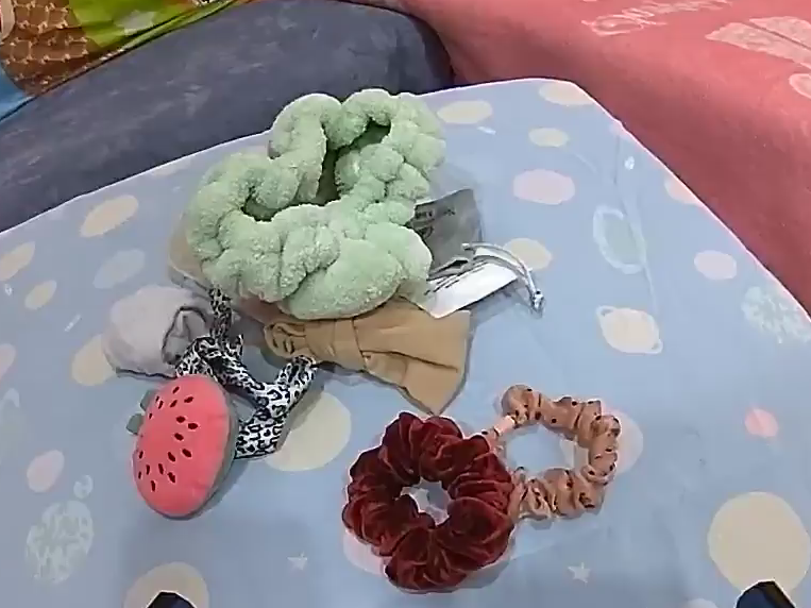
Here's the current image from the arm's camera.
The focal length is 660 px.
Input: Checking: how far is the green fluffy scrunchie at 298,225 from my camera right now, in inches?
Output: around 12 inches
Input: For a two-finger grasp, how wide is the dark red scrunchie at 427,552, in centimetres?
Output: around 7 centimetres
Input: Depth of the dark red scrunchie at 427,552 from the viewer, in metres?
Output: around 0.27 metres
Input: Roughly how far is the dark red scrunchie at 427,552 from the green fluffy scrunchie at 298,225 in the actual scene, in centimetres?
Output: around 17 centimetres
